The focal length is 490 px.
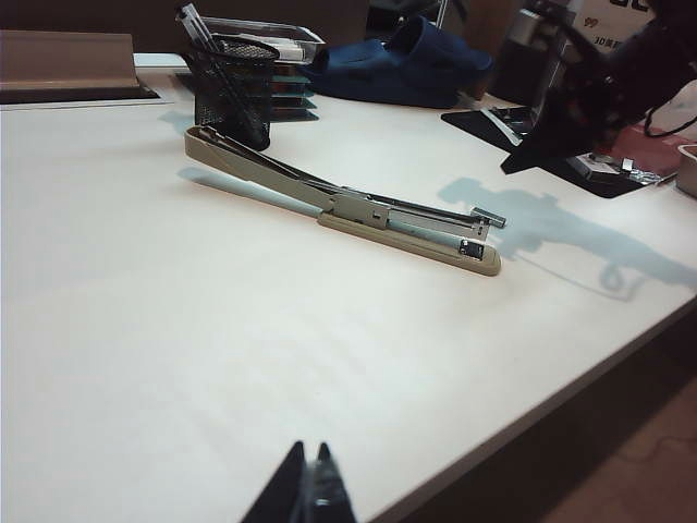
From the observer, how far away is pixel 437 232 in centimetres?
43.0

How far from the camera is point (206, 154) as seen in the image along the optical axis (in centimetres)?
43.9

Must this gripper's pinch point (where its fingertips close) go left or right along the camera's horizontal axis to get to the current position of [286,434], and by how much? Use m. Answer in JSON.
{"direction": "left", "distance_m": 0.027}

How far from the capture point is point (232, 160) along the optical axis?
17.24 inches

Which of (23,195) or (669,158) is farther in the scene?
(669,158)

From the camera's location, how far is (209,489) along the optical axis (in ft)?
0.738

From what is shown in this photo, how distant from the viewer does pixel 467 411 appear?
288 mm

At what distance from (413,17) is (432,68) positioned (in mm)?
88

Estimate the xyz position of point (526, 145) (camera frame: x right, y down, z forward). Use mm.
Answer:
(148, -103, 434)

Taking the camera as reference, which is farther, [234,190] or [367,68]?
[367,68]

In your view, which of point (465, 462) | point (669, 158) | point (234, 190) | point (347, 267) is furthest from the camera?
point (669, 158)

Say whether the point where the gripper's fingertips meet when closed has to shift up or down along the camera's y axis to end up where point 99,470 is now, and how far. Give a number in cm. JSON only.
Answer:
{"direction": "down", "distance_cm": 5.5}

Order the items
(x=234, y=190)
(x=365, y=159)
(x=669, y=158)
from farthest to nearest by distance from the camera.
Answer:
1. (x=669, y=158)
2. (x=365, y=159)
3. (x=234, y=190)

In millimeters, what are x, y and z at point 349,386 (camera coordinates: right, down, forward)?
(-5, 72, 288)

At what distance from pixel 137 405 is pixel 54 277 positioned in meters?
0.125

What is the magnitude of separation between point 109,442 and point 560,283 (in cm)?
35.0

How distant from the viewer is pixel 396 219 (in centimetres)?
42.1

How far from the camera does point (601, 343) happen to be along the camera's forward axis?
36.2 centimetres

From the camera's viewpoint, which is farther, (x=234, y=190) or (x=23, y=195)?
(x=234, y=190)

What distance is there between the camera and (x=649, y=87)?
38.3 cm

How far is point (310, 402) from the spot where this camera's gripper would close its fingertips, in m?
0.185

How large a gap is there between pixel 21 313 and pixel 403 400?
0.230m

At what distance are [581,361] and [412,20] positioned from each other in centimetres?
62.4

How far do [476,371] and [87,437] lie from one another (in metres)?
0.220

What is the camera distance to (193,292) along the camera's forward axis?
0.332m

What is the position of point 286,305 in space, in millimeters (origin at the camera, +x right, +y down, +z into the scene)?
(-49, 29, 338)

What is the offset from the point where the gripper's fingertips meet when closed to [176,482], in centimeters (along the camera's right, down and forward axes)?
(-7.3, 6.2, 13.0)
